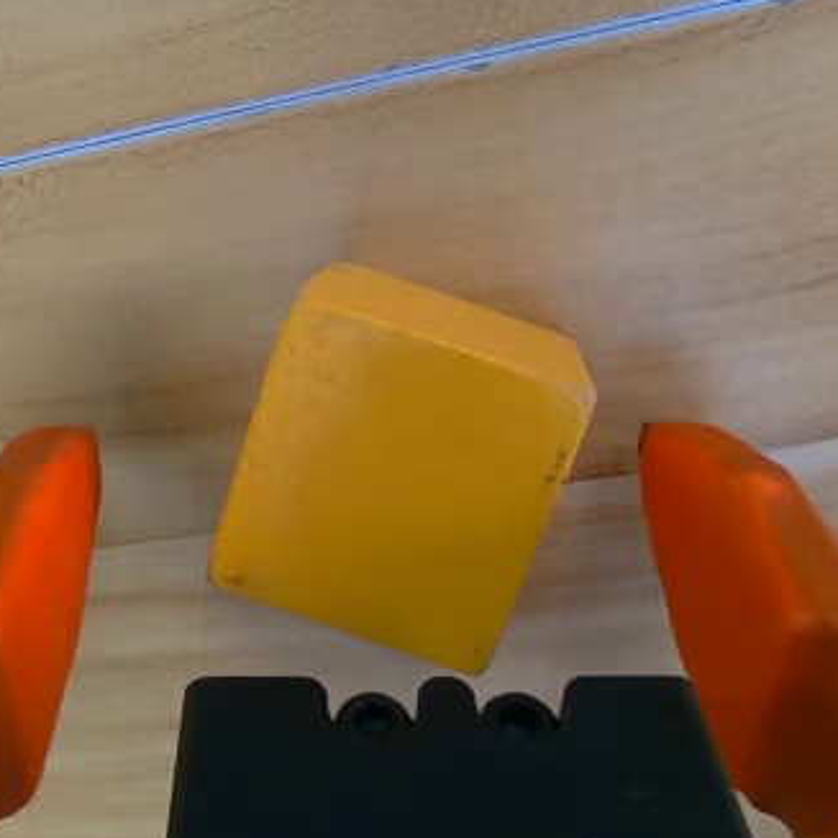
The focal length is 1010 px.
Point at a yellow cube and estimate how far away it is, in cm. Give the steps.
Position in the image: (419, 421)
Edges: (255, 413), (550, 516)
Size in the image = √((550 − 255)² + (516 − 413)²) = 312 px
True size ≈ 3.8 cm
Distance = focal length × true size ÷ size in the image = 1010 × 3.8 ÷ 312 = 12.3 cm
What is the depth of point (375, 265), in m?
0.155
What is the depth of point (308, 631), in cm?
17.2
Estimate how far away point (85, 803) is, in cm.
18.8
